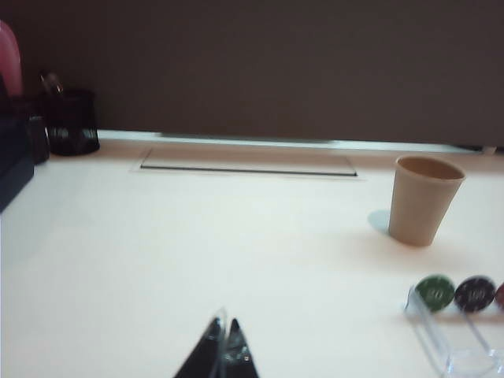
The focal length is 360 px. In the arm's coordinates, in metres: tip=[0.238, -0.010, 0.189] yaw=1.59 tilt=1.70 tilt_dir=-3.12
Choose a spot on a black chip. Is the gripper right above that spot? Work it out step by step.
Black chip: pixel (475, 293)
Going straight down, the gripper lands: below the image
Error right in the image ≈ 0.208 m
Error up in the image ≈ 0.199 m
Image right, in the arm's axes = (cos(yaw), sin(yaw)) = (cos(1.59), sin(1.59)) = (-0.019, 1.000)
Image up, in the arm's axes = (-sin(yaw), cos(yaw)) = (-1.000, -0.019)
Move = error right · image right + error up · image up = 0.208 · (-0.019, 1.000) + 0.199 · (-1.000, -0.019) = (-0.203, 0.204) m
Target = tip + move = (0.238, -0.010) + (-0.203, 0.204) = (0.035, 0.194) m
Length of the move = √((-0.203)² + 0.204²) = 0.288 m
Lined up (within 0.02 m)? 0.288 ≥ 0.02, so no
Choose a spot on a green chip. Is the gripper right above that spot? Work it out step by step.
Green chip: pixel (436, 289)
Going straight down, the gripper lands: below the image
Error right in the image ≈ 0.171 m
Error up in the image ≈ 0.198 m
Image right, in the arm's axes = (cos(yaw), sin(yaw)) = (cos(1.59), sin(1.59)) = (-0.019, 1.000)
Image up, in the arm's axes = (-sin(yaw), cos(yaw)) = (-1.000, -0.019)
Move = error right · image right + error up · image up = 0.171 · (-0.019, 1.000) + 0.198 · (-1.000, -0.019) = (-0.201, 0.167) m
Target = tip + move = (0.238, -0.010) + (-0.201, 0.167) = (0.037, 0.157) m
Length of the move = √((-0.201)² + 0.167²) = 0.261 m
Lined up (within 0.02 m)? 0.261 ≥ 0.02, so no
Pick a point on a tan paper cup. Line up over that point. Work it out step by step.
Tan paper cup: pixel (428, 183)
Going straight down, the gripper lands: below the image
Error right in the image ≈ 0.190 m
Error up in the image ≈ 0.290 m
Image right, in the arm's axes = (cos(yaw), sin(yaw)) = (cos(1.59), sin(1.59)) = (-0.019, 1.000)
Image up, in the arm's axes = (-sin(yaw), cos(yaw)) = (-1.000, -0.019)
Move = error right · image right + error up · image up = 0.190 · (-0.019, 1.000) + 0.290 · (-1.000, -0.019) = (-0.294, 0.184) m
Target = tip + move = (0.238, -0.010) + (-0.294, 0.184) = (-0.056, 0.174) m
Length of the move = √((-0.294)² + 0.184²) = 0.347 m
Already lined up (within 0.02 m)? 0.347 ≥ 0.02, so no
